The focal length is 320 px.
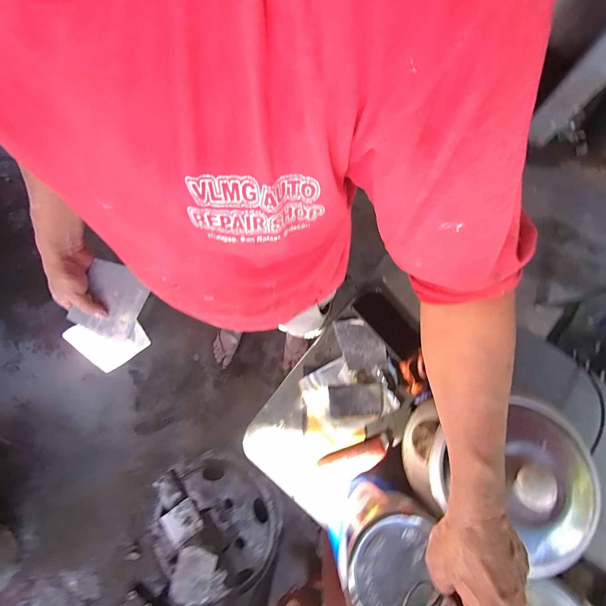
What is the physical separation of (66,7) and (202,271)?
0.214 meters

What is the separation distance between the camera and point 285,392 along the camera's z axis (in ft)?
2.269

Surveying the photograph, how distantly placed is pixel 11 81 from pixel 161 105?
9.4 centimetres

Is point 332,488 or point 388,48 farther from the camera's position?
point 332,488

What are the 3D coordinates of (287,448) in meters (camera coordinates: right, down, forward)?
(-0.032, 0.306, 0.665)

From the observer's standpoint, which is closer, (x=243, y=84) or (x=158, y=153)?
(x=243, y=84)

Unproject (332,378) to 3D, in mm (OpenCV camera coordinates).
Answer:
(64, 163, 684)

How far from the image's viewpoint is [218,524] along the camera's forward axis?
3.660 feet

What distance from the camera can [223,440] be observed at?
1330 mm

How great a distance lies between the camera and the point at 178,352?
4.682ft

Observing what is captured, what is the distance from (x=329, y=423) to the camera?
2.161ft

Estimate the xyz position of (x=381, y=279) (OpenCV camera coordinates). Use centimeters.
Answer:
(18.6, -5.5, 74.7)

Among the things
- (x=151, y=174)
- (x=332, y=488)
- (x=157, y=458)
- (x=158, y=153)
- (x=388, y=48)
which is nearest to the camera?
(x=388, y=48)

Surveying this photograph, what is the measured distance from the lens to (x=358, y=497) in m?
0.635

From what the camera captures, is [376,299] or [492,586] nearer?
[492,586]

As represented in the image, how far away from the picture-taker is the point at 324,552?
3.322 ft

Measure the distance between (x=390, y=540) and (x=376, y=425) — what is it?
0.818 ft

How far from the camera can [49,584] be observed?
4.582 feet

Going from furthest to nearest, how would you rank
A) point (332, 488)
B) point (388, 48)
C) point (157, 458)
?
point (157, 458) → point (332, 488) → point (388, 48)

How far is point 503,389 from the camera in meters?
0.299

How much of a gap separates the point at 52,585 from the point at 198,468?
95.7 cm

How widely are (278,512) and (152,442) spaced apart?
0.641 meters

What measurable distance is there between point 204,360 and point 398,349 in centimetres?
98.3
